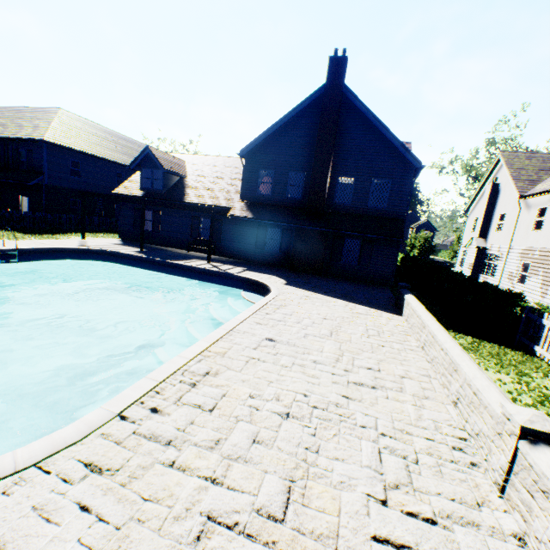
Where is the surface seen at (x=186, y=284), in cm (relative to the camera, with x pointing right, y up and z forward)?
(-475, -53, 1467)

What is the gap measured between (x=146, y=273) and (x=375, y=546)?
1534 centimetres

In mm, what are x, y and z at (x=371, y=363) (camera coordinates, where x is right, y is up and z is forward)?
(2149, -1977, 6113)

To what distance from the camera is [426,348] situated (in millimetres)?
6820

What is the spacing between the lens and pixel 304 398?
4.55m

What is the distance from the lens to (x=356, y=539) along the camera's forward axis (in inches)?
100

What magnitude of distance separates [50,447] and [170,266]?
12.4 metres

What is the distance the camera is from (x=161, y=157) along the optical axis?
2002 cm

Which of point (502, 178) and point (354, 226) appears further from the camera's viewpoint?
point (502, 178)

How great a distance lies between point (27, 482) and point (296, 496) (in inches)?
104

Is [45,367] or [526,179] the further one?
[526,179]

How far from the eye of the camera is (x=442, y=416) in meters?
4.57

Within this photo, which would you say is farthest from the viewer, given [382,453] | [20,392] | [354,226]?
[354,226]

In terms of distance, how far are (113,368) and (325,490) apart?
27.3 ft

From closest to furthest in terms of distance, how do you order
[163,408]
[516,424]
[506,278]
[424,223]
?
[516,424]
[163,408]
[506,278]
[424,223]

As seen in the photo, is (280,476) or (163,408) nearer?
(280,476)

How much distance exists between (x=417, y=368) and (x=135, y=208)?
2136cm

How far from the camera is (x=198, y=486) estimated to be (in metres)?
2.83

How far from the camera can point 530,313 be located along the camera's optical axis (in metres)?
8.60

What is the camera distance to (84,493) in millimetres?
2619

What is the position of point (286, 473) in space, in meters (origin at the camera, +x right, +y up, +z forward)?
(0.13, -2.26, 3.12)

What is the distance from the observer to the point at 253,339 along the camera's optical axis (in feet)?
21.6

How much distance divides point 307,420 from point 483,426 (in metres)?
2.43
